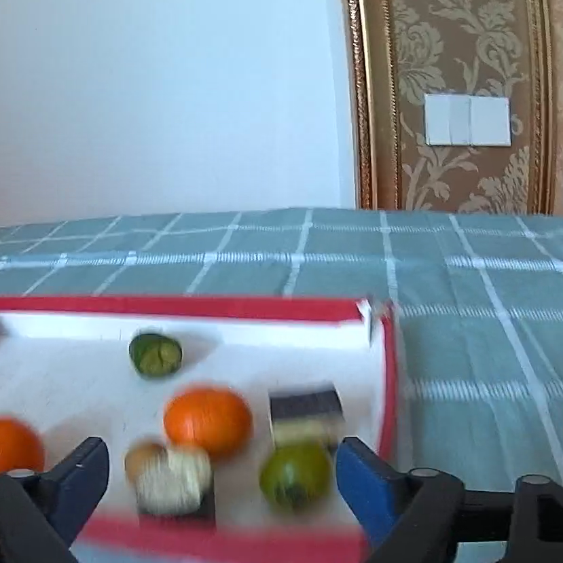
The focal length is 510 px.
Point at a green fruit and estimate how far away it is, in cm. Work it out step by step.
Pixel: (297, 475)
Edges: (295, 443), (295, 511)
Size in pixels = 511 - 443 = 68 px
Physical size ≈ 2.9 cm
Depth = focal length · physical size / size in pixels = 510 · 2.9 / 68 = 21.8 cm
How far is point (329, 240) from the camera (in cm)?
52.5
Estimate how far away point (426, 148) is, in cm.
76.9
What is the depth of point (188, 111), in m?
0.82
